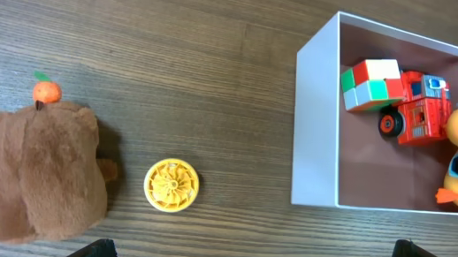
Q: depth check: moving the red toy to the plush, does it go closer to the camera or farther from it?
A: closer
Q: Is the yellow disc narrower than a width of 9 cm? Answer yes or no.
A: yes
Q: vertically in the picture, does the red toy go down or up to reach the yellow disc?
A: down
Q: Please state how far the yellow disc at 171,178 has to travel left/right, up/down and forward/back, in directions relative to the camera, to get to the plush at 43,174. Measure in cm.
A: 6.4 left, then 1.0 up, then 7.9 back
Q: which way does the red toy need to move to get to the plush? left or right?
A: left
